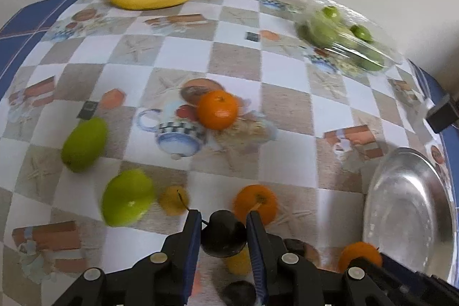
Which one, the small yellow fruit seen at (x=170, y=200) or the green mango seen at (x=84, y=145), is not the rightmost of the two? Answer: the green mango
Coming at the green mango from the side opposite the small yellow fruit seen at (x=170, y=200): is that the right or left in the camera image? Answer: left
